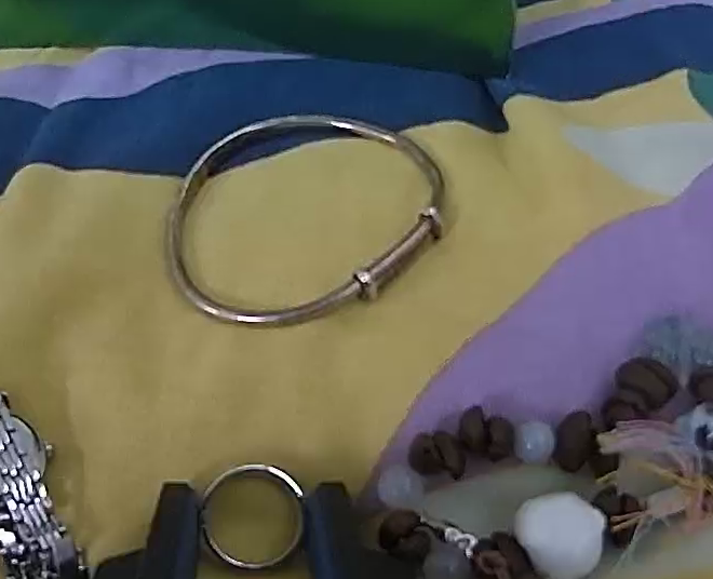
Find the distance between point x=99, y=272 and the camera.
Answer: 0.152 m
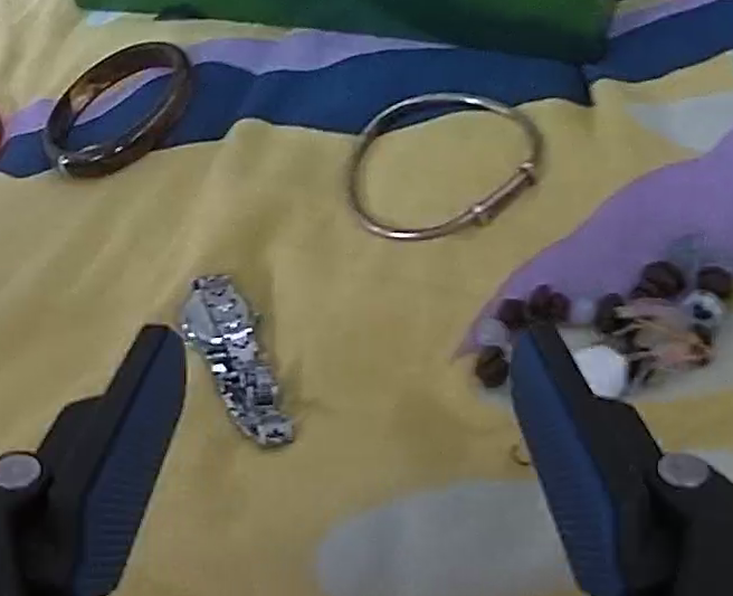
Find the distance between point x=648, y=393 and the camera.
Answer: 0.162 m
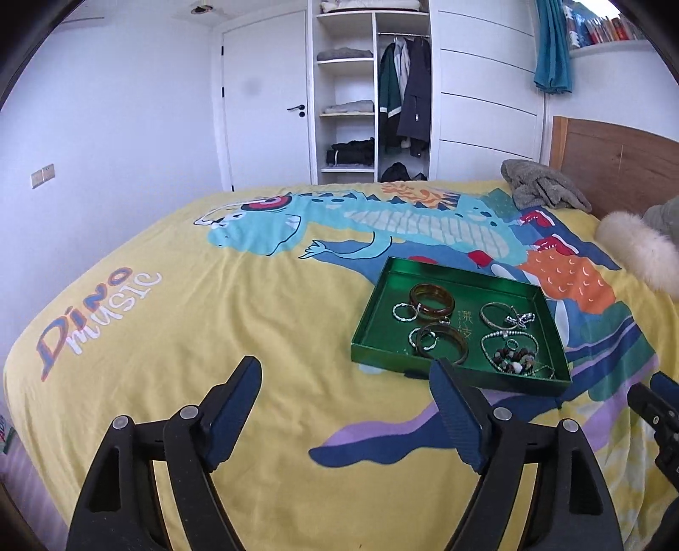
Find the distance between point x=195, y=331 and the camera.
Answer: 0.361 m
